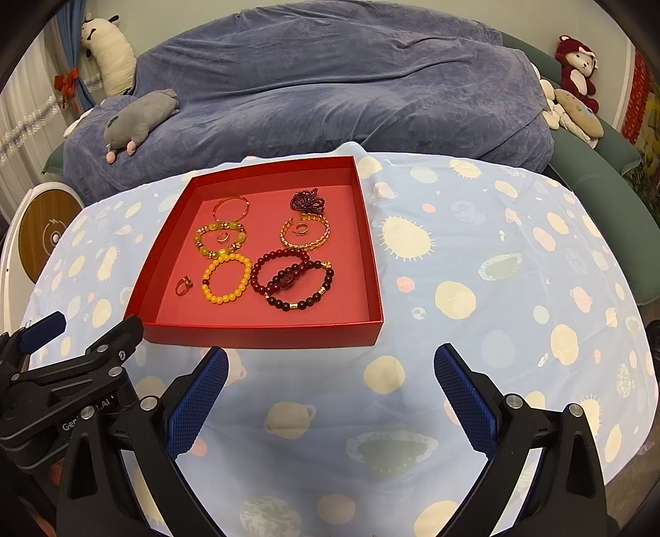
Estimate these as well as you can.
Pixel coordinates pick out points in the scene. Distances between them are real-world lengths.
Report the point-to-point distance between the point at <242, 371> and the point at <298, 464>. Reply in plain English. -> Looks like 0.095 metres.
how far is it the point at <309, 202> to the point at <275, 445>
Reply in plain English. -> They're about 0.275 metres apart.
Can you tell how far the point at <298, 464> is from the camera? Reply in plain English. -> It's 0.162 metres away.
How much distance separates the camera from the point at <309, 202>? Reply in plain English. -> Maybe 0.318 metres.
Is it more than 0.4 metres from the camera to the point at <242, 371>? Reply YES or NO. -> NO.
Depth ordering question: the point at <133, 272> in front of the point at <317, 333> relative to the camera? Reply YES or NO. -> NO.
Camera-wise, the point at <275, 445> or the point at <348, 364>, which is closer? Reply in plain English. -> Should be the point at <275, 445>.
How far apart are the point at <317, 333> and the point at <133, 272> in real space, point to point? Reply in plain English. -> Around 0.291 metres.
